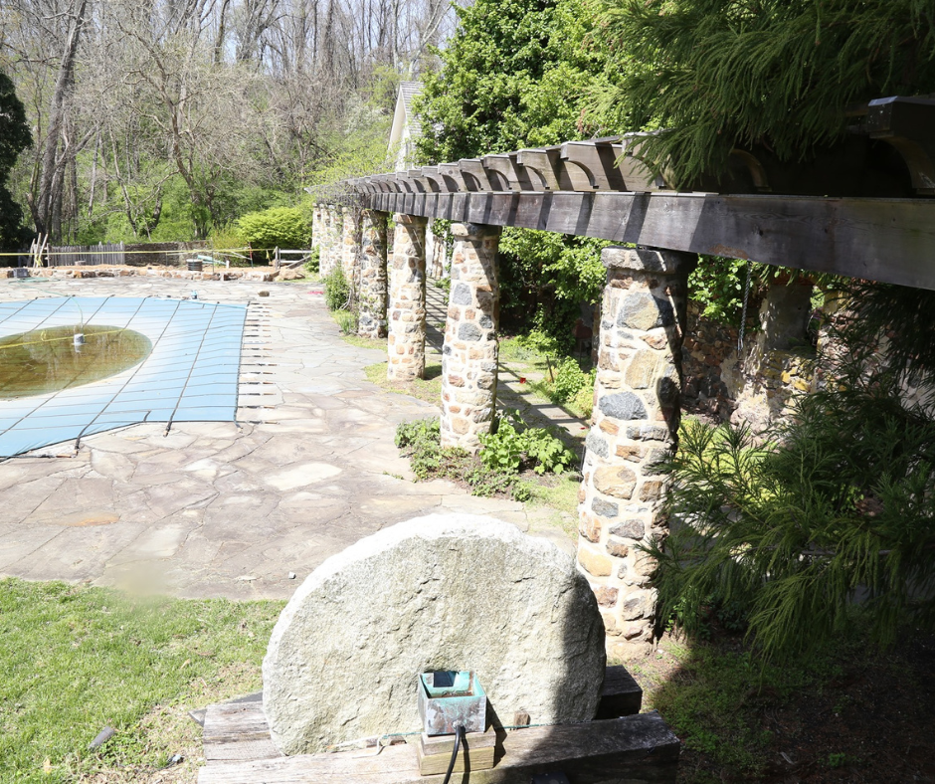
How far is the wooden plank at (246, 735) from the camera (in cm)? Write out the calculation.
Endpoints: (204, 753), (280, 753)
True size ≈ 26.2 cm
Size in the image = 280 − 204 = 76 px
Focal length ≈ 740 px
Depth = focal length × true size ÷ size in the image = 740 × 26.2 ÷ 76 = 255.1 cm
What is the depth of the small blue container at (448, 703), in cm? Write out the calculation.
Endpoints: (417, 703), (486, 703)
True size ≈ 22.3 cm
Size in the image = 486 − 417 = 69 px
Depth = focal length × true size ÷ size in the image = 740 × 22.3 ÷ 69 = 239.2 cm
